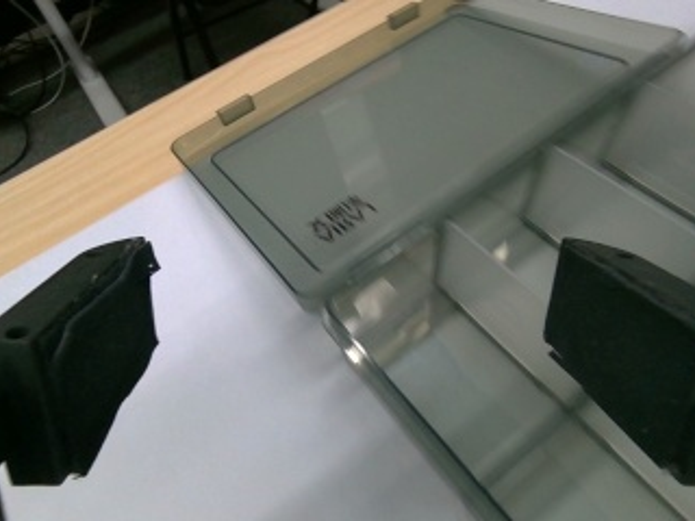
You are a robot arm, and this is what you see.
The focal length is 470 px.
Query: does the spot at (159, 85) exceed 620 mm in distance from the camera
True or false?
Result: True.
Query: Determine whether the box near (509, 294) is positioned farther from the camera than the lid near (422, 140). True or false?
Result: False.
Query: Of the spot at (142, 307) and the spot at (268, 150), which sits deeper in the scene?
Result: The spot at (268, 150).
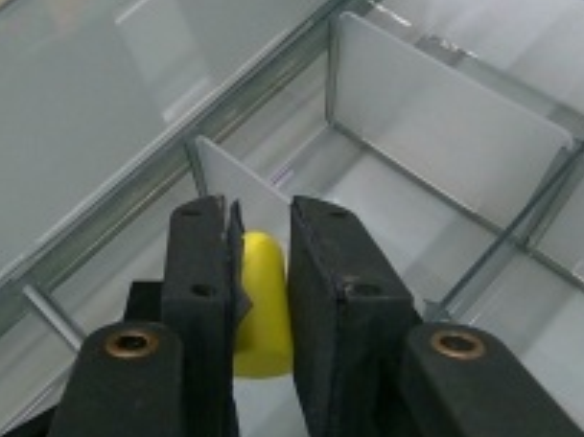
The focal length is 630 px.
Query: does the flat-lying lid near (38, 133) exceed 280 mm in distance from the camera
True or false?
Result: False.
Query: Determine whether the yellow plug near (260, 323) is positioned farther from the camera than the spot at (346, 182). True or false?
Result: False.
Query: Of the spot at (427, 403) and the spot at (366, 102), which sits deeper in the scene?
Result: The spot at (366, 102).
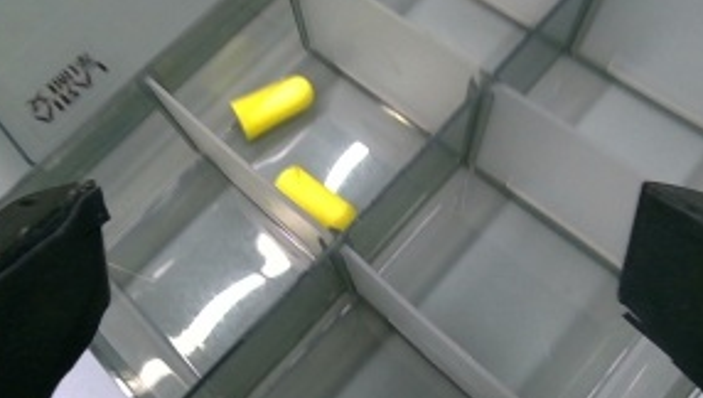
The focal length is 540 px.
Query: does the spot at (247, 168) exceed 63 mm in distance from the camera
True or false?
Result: True.
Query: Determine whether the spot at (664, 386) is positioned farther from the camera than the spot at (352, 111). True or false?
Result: False.
